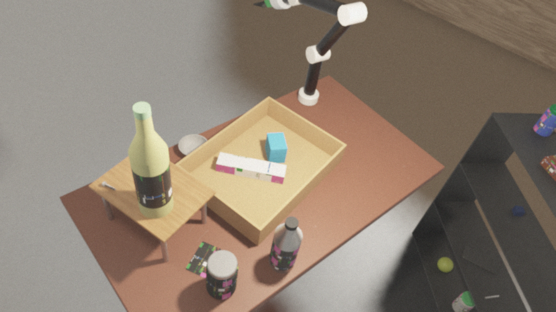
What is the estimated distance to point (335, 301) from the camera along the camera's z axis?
1988mm

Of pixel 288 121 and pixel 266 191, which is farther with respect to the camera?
pixel 288 121

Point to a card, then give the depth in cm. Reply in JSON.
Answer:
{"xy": [201, 259], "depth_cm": 105.7}

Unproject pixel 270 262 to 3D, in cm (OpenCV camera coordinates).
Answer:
(-1.7, 26.0, 105.2)

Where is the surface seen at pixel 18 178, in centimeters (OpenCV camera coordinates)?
(-134.0, 11.7, 222.1)

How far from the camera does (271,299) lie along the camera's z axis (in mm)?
1957

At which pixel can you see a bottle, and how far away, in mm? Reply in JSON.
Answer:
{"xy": [150, 166], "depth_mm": 826}

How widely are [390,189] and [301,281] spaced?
929 mm

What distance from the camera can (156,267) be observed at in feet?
3.380

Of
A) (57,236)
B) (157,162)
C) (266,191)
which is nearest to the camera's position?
(157,162)

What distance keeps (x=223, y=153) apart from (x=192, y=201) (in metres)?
0.270

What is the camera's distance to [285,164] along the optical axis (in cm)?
129.0

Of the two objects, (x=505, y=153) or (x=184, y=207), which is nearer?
(x=184, y=207)

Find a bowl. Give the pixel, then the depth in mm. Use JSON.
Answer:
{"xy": [190, 143], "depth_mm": 1296}

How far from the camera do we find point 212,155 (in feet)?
4.178

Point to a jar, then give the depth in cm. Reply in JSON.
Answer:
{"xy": [221, 274], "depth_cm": 91.5}

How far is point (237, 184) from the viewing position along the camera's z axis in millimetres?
1219

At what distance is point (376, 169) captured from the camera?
132.7cm

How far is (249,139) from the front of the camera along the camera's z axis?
52.79 inches

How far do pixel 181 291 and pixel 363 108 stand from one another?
2.881 feet

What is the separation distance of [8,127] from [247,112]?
1824 mm
